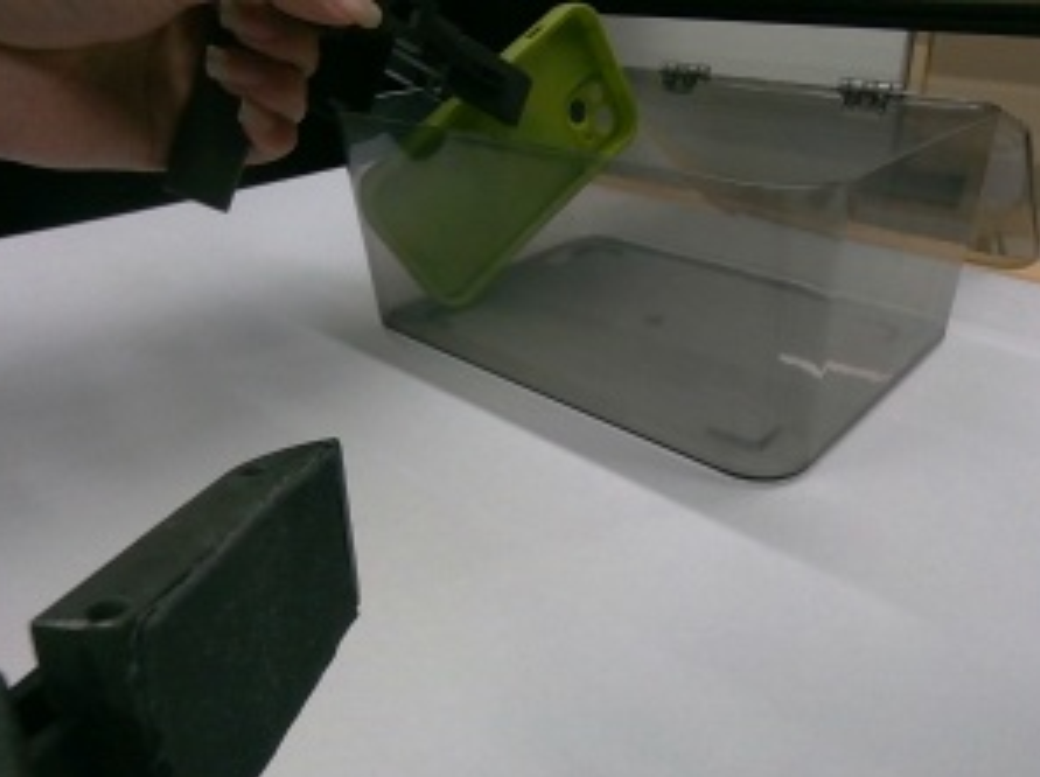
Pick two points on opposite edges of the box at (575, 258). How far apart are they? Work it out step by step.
Real size ≈ 25.2 cm
Edges: (367, 235), (951, 300)
Apparent size = sqrt((951 - 367)^2 + (300 - 235)^2) = 588 px
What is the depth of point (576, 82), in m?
0.376
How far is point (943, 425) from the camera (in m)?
0.286
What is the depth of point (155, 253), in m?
0.453
